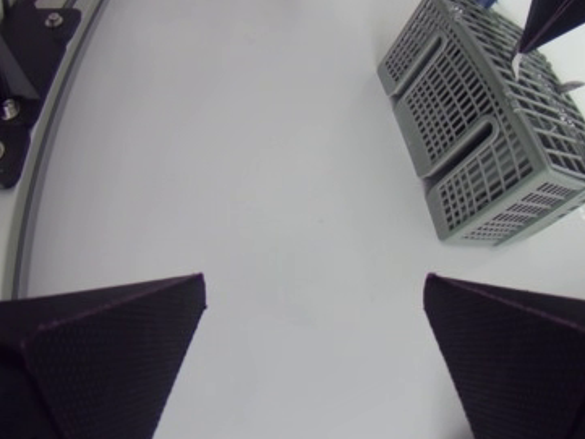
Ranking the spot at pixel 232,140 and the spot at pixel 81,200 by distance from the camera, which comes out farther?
The spot at pixel 232,140
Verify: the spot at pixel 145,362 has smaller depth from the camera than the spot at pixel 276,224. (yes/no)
Yes
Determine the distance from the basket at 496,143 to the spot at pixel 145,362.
0.24 m
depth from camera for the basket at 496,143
0.22 m
